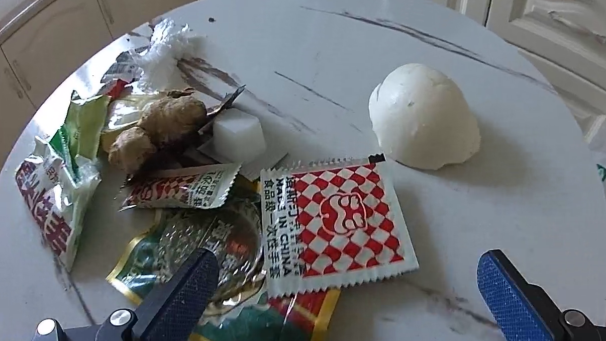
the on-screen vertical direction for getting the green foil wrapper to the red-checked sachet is up
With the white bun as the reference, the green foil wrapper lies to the left in the picture.
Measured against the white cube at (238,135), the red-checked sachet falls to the right in the image.
